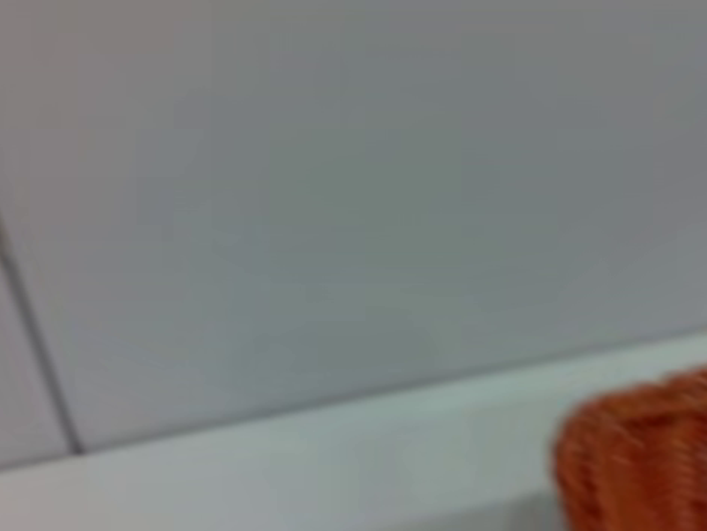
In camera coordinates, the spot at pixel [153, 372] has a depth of 42.6 centimeters.
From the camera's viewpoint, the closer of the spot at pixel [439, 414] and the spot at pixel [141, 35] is the spot at pixel [141, 35].
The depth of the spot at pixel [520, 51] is 37.0 centimeters.
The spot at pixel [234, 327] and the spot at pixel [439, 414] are 11.1 centimeters apart.
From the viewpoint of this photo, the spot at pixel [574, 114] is 39.1 centimeters away.
